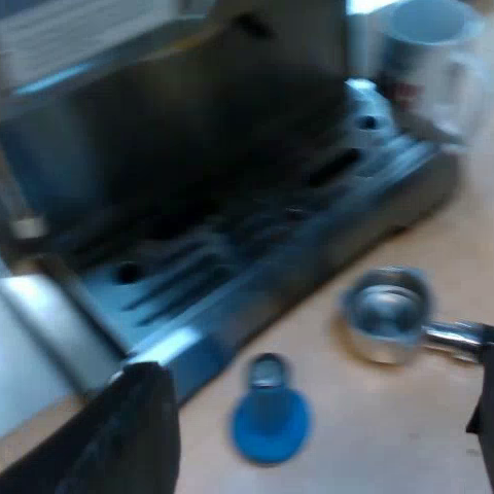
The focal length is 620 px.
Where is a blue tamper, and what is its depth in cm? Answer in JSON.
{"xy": [270, 412], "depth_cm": 35.1}
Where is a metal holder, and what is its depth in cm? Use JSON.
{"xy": [388, 314], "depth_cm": 42.5}
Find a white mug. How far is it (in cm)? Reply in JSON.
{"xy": [430, 62], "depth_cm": 51.2}
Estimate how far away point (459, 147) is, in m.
0.48
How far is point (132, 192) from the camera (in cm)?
44.8
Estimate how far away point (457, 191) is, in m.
0.53
